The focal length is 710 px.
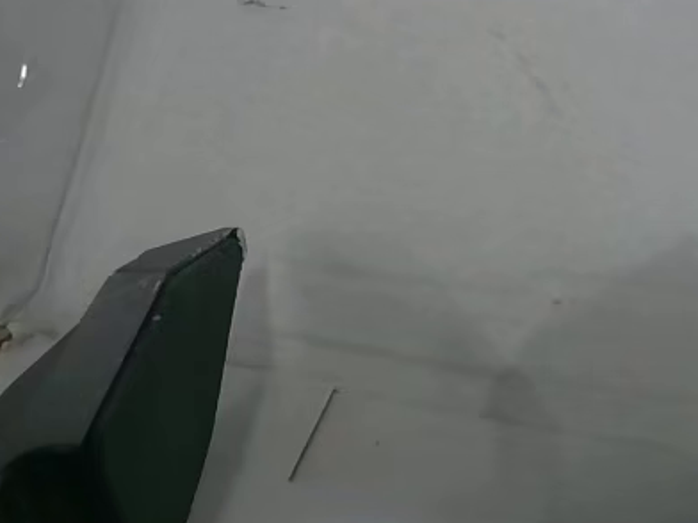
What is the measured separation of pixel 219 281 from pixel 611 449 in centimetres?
5.8

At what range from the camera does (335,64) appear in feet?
0.43

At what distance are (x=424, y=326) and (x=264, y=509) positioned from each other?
0.122ft

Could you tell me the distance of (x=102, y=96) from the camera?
135 millimetres

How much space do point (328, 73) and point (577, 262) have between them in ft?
0.19

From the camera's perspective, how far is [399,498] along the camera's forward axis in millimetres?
92

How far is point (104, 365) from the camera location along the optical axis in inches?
2.68

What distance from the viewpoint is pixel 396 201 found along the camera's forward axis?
0.12 metres

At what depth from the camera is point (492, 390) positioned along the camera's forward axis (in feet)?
0.35

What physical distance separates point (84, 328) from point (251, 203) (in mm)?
54

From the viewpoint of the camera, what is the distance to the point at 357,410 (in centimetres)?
10.7

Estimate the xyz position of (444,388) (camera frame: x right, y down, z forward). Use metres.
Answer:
(0.015, 0.019, 0.107)

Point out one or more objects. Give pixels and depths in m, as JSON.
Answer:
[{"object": "lid", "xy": [440, 59], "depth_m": 0.128}]

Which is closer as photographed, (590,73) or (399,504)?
(399,504)

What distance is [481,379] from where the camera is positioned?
0.349 feet

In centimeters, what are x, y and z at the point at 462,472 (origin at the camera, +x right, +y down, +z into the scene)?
(1.5, 2.8, 9.4)

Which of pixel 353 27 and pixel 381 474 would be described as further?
pixel 353 27
